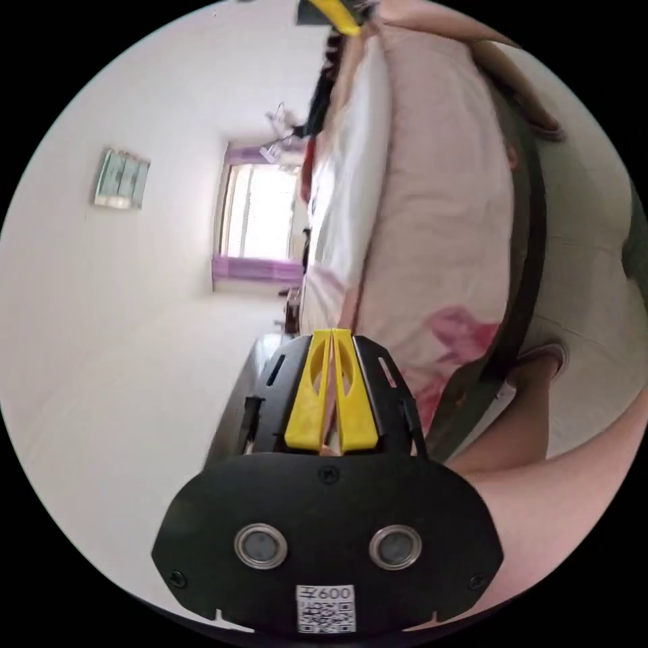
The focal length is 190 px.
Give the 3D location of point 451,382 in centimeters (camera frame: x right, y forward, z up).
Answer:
(18.8, 24.5, -7.9)

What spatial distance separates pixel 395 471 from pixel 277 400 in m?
0.052

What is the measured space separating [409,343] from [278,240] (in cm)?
493.4

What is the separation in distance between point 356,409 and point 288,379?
0.034m

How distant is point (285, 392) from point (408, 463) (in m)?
0.055

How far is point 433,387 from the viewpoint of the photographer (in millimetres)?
256

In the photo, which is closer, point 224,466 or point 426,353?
point 224,466

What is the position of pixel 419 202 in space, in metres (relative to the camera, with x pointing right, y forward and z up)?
(0.116, 0.190, 0.160)

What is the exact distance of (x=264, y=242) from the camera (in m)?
4.369

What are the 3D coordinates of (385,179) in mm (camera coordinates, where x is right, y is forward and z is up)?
(88, 223, 224)

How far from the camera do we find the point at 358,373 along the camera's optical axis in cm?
9.0

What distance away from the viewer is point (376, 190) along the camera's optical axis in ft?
0.809

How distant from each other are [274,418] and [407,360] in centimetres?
21.5

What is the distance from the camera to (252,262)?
4.252 metres

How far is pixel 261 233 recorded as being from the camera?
4.264 metres

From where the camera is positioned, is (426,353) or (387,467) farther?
(426,353)

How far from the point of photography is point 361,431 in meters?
0.065

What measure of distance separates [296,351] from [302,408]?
0.035 meters

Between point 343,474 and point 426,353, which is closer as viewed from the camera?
point 343,474

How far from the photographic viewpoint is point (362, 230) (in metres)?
0.300

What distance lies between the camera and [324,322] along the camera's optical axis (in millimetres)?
672
